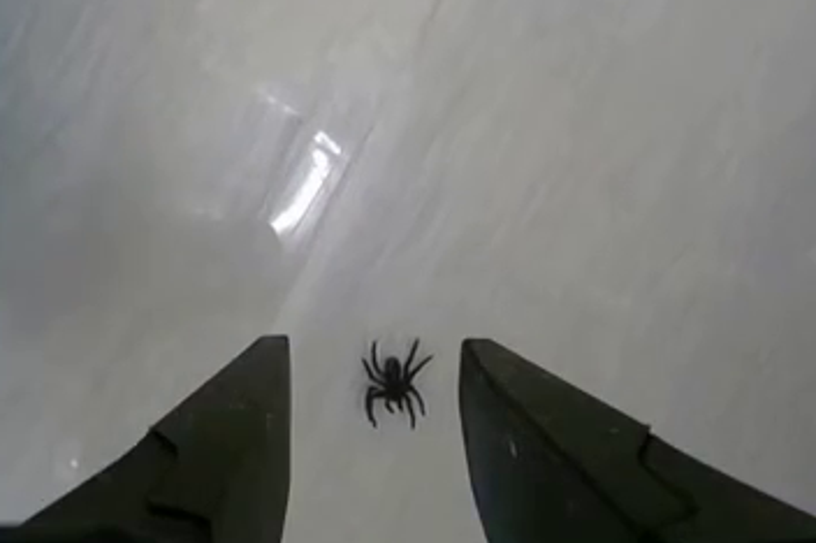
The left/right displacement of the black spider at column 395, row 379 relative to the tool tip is 2 centimeters right.
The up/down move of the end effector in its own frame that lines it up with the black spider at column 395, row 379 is 9 centimeters down.
